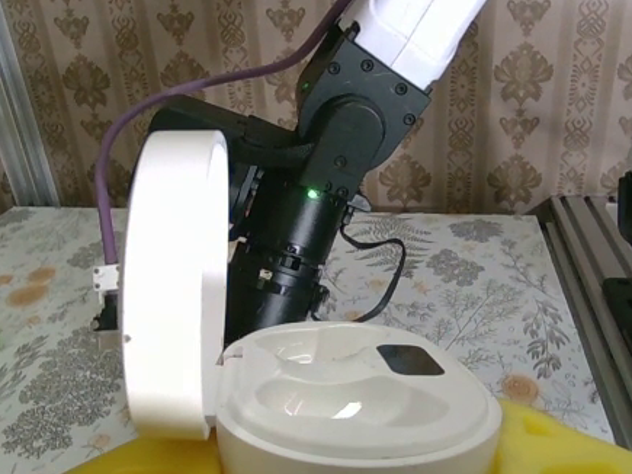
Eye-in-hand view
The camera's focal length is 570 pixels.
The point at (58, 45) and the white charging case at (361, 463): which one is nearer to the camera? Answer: the white charging case at (361, 463)
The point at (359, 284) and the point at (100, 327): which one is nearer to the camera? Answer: the point at (100, 327)
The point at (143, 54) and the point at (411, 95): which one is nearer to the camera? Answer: the point at (411, 95)
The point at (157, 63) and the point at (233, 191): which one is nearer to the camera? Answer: the point at (233, 191)
